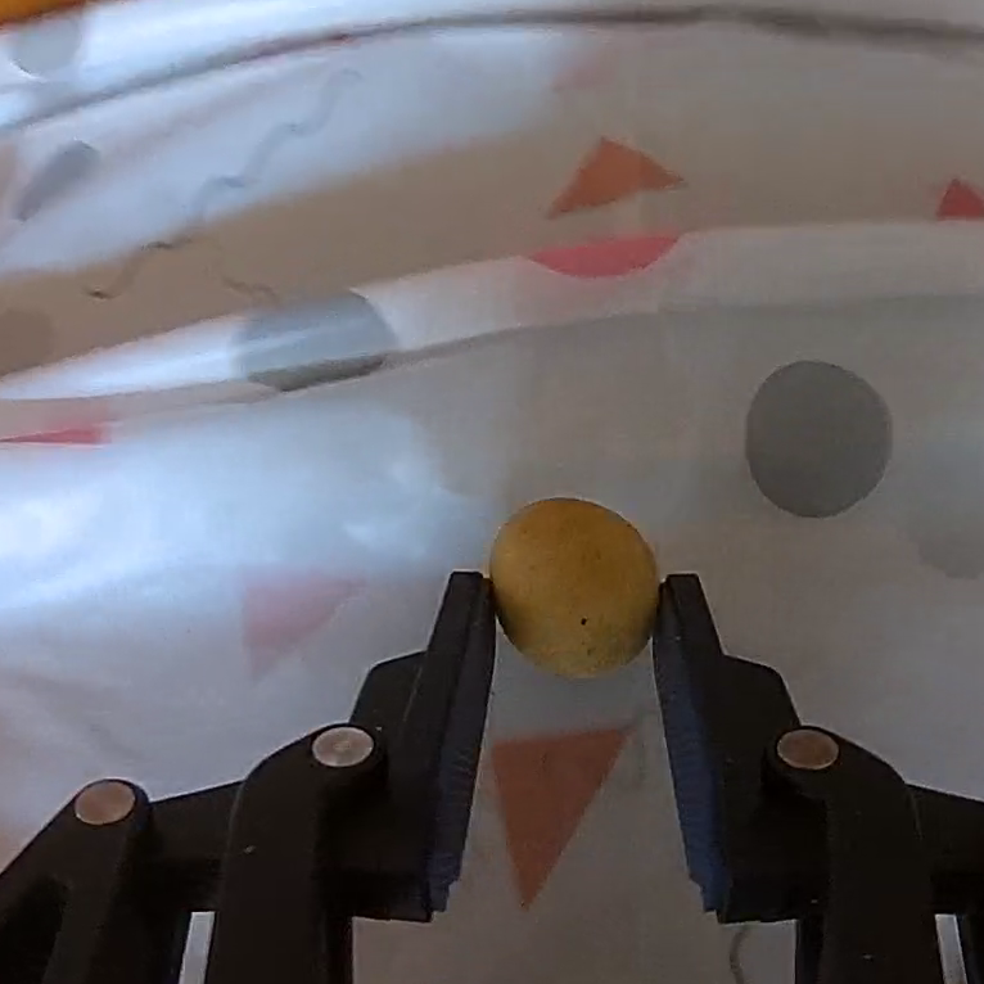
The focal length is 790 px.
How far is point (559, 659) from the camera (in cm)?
12.0
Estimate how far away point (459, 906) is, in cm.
11.2
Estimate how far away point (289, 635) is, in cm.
13.4
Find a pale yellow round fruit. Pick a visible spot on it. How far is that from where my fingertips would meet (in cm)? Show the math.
Where the fingertips would meet: pixel (568, 594), depth ≈ 13.1 cm
Pale yellow round fruit: pixel (572, 569), depth ≈ 11.8 cm
Forward = object depth - fingertip depth = 11.8 - 13.1 = -1.3 cm
Right of the fingertips ≈ 0.1 cm
Down from the fingertips ≈ -0.7 cm
Straight-line distance = √(forward² + right² + down²) = √((-1.3)² + 0.1² + (-0.7)²) = 1.5 cm
